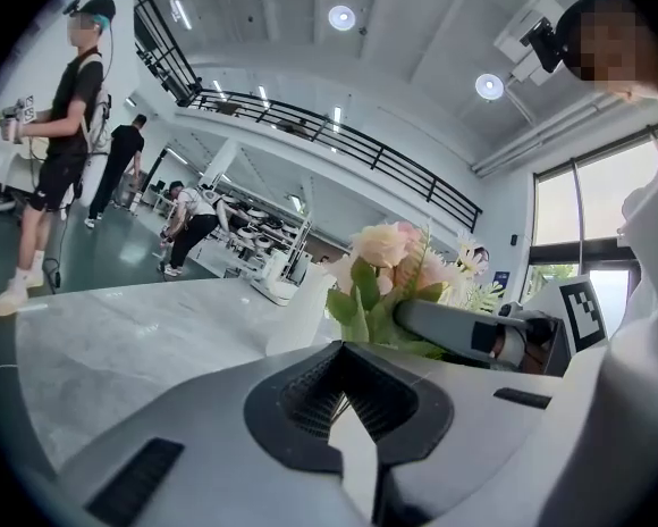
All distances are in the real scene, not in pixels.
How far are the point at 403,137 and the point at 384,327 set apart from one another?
14.880 feet

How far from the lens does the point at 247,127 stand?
268.7 cm

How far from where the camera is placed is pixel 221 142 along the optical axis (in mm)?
3088

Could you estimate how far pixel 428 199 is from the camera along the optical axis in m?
3.055

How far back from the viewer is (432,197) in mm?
3099

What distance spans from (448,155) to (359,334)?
16.350ft

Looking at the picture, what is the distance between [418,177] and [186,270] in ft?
15.225

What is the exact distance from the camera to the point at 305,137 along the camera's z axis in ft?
10.069

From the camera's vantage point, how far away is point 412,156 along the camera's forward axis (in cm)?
317.1

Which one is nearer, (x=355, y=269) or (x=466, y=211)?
(x=355, y=269)

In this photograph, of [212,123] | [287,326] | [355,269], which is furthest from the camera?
[212,123]

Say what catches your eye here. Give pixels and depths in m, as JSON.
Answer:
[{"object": "vase", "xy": [300, 315], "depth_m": 0.360}, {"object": "flowers", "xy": [385, 258], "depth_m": 0.129}]

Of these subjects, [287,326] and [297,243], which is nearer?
[287,326]

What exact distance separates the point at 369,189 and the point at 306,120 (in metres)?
2.111

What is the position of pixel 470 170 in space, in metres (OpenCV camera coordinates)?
(3.511, -2.335, 3.180)

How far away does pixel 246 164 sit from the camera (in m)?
3.909

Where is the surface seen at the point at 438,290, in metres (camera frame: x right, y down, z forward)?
(0.099, 0.025, 0.138)

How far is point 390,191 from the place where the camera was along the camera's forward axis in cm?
277.0
